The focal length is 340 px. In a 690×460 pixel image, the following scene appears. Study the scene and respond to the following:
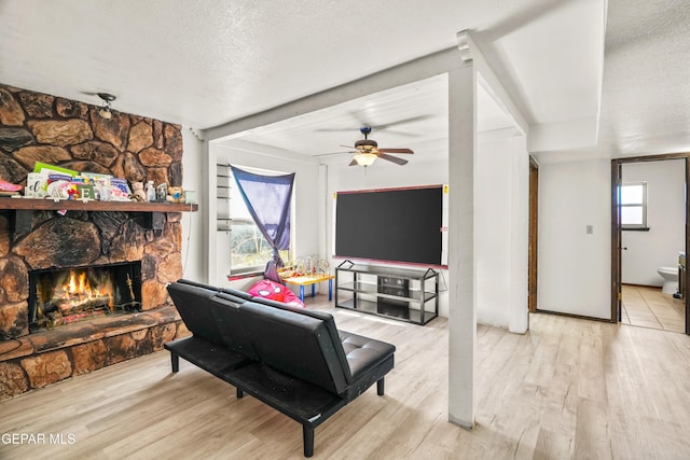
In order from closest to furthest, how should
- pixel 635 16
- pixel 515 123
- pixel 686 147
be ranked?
pixel 635 16
pixel 515 123
pixel 686 147

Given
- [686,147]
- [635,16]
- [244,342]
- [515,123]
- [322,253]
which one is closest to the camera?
[635,16]

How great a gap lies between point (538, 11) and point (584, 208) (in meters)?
3.70

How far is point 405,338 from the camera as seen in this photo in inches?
154

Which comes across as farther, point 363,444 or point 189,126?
point 189,126

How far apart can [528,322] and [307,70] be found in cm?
407

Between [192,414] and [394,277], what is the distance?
3.03 meters

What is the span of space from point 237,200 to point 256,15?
3.38 meters

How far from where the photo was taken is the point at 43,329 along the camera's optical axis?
3090mm

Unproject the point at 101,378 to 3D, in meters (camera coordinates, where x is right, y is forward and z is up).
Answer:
(-2.08, 2.89, -1.27)

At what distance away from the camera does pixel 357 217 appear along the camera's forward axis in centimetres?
554

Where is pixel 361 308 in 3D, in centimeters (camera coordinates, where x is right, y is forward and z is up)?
(25, 511, -119)

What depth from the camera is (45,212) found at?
3068mm

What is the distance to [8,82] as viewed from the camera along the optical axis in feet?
9.04

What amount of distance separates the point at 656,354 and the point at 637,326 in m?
1.02

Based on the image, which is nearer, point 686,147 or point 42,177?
point 42,177

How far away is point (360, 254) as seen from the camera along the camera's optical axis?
5.50 m

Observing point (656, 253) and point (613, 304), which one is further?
point (656, 253)

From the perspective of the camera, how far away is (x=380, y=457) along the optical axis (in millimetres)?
1953

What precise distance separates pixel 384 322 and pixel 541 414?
232cm

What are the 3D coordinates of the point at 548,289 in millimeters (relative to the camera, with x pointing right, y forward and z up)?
(2950, 4898, -861)

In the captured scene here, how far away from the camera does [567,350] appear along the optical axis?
3539 millimetres

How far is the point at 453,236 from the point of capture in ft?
7.39
